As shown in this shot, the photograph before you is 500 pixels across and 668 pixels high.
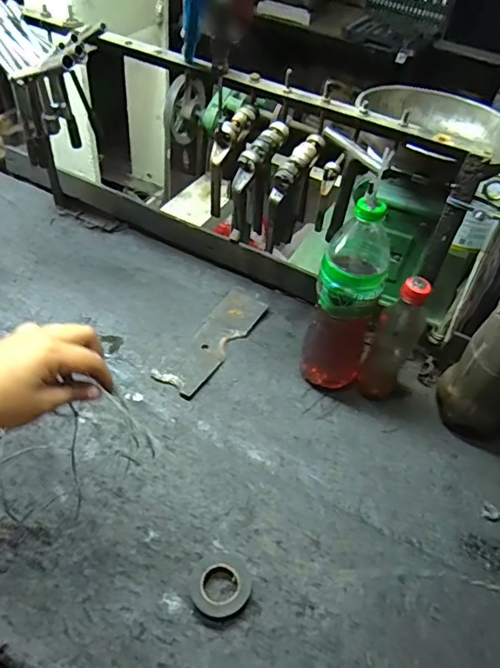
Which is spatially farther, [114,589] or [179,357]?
[179,357]

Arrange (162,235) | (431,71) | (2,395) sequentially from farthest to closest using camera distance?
(431,71) > (162,235) > (2,395)

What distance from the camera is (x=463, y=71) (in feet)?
7.671

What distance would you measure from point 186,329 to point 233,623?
400 millimetres

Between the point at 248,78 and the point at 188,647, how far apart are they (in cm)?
61.4

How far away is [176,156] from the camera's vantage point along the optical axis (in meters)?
1.318

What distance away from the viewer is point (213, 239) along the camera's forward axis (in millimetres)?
839

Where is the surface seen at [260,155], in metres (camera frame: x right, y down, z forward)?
(0.011, -0.198, 0.556)

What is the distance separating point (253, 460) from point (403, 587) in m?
0.212

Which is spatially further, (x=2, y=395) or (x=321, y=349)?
(x=321, y=349)

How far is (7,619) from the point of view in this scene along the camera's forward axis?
0.483 m

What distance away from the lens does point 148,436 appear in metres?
0.626

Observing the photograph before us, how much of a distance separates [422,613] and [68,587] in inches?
14.41

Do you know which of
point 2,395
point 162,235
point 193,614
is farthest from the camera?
point 162,235

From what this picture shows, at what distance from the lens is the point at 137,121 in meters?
1.306

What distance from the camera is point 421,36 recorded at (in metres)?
2.284

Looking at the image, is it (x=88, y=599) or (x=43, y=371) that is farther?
(x=88, y=599)

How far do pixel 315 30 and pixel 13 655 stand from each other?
266.8 centimetres

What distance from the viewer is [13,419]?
0.383 meters

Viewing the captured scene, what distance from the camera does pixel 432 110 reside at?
0.820m

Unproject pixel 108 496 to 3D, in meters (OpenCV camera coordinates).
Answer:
(-0.161, 0.185, 0.569)

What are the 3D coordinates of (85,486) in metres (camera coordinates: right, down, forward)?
(-0.188, 0.174, 0.573)

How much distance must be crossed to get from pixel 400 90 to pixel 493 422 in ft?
1.790
